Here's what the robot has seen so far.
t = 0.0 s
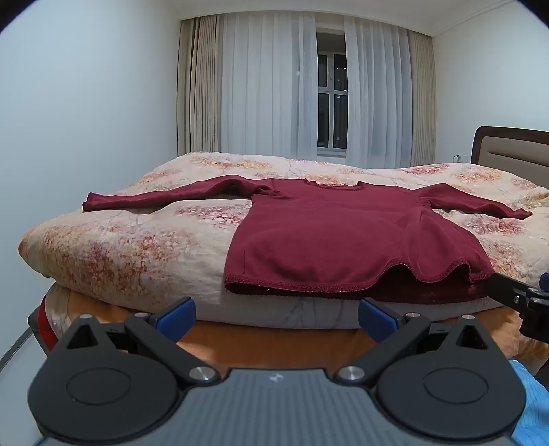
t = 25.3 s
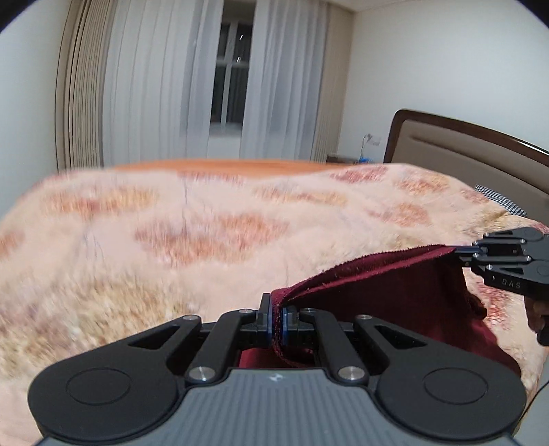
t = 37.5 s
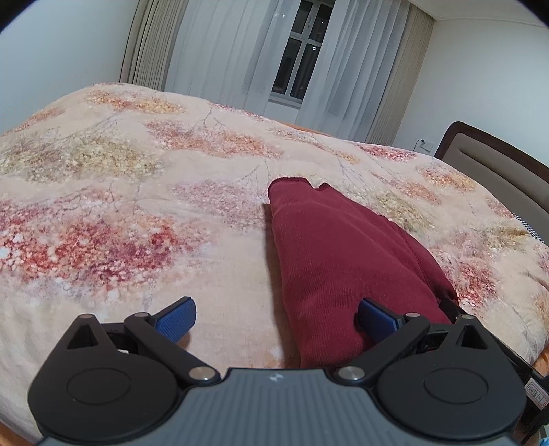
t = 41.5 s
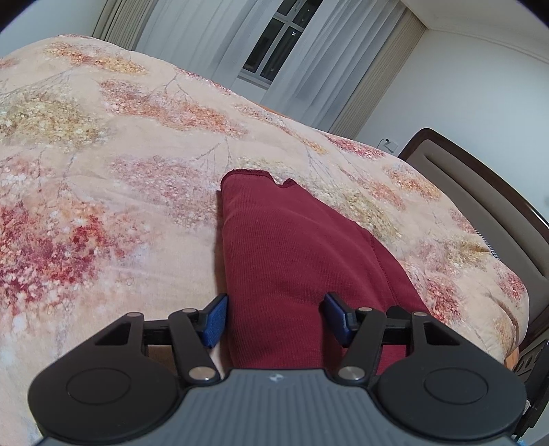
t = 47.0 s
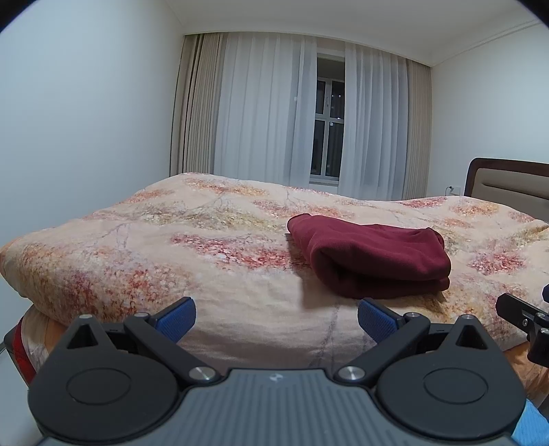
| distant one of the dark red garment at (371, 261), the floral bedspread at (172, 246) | The floral bedspread |
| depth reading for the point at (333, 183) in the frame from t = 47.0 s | 3208 millimeters |
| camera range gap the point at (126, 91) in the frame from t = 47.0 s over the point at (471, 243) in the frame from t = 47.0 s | 1031 millimeters |
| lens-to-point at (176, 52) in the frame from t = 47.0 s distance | 2233 millimeters |
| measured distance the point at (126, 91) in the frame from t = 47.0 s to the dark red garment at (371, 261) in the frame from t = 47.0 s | 2257 millimeters |
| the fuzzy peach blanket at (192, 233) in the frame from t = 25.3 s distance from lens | 461 millimeters |
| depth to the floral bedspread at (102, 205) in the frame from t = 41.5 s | 169 millimeters |
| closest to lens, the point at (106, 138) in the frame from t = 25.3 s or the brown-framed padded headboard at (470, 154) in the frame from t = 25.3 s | The brown-framed padded headboard at (470, 154) in the frame from t = 25.3 s |
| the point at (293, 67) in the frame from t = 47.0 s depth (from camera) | 2550 millimeters |
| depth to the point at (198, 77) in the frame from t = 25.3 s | 2086 millimeters |
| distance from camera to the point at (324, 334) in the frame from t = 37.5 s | 135 millimeters |
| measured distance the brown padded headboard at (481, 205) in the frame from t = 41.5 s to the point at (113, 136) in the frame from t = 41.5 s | 1797 millimeters |
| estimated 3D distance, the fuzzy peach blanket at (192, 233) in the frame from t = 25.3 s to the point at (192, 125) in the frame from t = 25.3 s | 2262 millimeters |
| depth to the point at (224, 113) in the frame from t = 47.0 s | 2699 millimeters |
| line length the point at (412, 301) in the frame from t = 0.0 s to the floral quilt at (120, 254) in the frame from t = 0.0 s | 380 millimeters |
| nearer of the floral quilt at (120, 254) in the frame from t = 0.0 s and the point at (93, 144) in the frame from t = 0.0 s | The floral quilt at (120, 254) in the frame from t = 0.0 s |
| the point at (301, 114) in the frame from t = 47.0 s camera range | 2728 millimeters |
